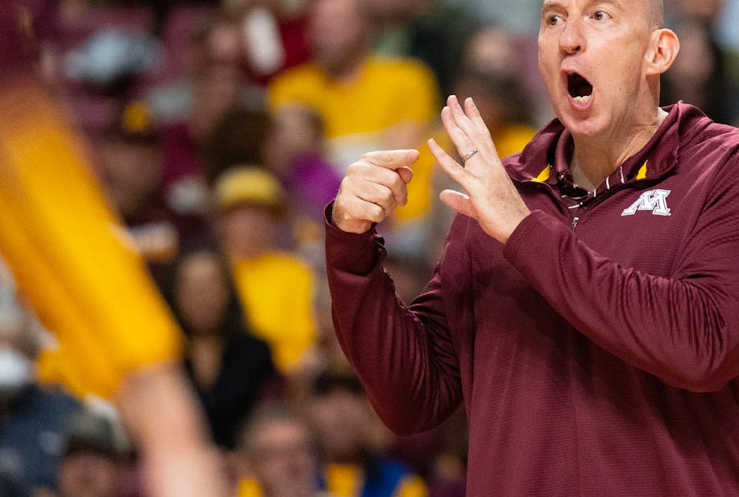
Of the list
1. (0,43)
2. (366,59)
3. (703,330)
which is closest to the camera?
(0,43)

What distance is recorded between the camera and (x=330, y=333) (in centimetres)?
1614

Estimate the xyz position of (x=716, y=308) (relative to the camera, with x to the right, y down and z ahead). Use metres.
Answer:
(0.68, 0.12, 6.25)

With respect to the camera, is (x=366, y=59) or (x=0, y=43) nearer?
(x=0, y=43)

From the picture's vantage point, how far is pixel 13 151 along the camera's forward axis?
10.2 feet

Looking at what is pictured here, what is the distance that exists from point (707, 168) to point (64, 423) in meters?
9.34

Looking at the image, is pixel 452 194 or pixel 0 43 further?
pixel 452 194

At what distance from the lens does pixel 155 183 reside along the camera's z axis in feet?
60.5

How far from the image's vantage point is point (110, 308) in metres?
3.10

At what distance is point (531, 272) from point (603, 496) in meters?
0.46

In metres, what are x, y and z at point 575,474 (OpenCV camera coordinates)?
(0.41, 0.45, 6.43)

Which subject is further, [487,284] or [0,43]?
[487,284]

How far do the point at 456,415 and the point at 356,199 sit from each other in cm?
791

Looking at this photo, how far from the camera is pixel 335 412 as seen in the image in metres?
14.8

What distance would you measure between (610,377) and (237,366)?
30.8 feet

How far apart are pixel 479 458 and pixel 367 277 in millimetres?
490

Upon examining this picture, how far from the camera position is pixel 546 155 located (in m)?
7.42

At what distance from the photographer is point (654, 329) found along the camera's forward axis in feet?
20.1

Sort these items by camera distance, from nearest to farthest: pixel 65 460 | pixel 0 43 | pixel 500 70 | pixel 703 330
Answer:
pixel 0 43 < pixel 703 330 < pixel 65 460 < pixel 500 70

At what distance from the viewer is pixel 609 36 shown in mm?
7105

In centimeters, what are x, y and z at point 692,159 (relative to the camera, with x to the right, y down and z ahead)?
(69, -19, 689)

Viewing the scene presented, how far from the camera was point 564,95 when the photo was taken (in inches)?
280

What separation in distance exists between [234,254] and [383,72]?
101 inches
